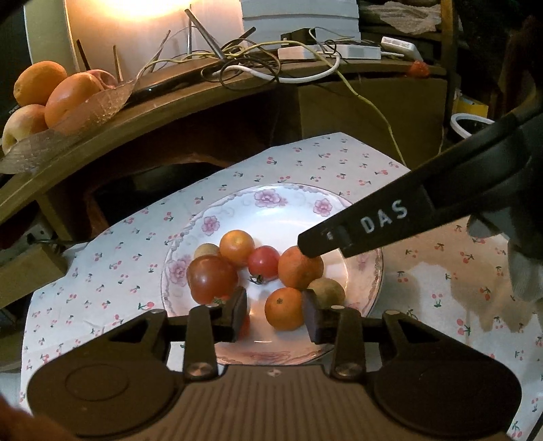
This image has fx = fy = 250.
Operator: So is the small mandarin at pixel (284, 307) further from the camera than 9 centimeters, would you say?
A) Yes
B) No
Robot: A
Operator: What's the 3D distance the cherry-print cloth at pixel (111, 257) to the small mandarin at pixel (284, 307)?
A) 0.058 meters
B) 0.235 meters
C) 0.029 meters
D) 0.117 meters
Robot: B
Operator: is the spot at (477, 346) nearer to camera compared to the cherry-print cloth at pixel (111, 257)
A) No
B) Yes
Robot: B
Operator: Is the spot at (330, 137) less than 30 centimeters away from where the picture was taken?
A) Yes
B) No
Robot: B
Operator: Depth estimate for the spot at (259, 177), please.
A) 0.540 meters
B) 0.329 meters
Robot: B
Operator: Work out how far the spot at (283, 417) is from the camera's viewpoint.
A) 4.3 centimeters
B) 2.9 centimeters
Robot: A
